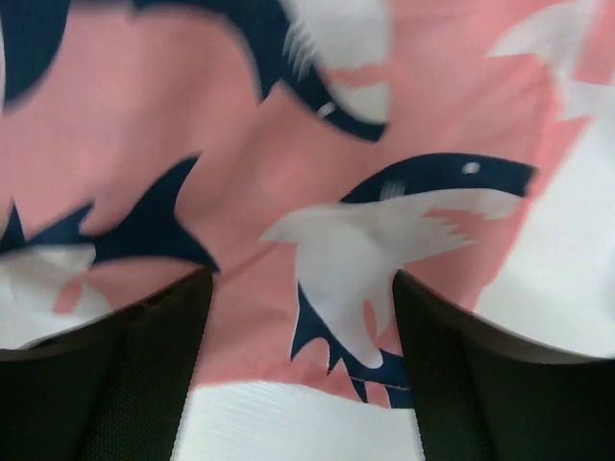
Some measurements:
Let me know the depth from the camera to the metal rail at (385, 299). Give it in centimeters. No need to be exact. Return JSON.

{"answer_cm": null}

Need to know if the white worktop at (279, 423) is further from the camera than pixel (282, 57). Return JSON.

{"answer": true}

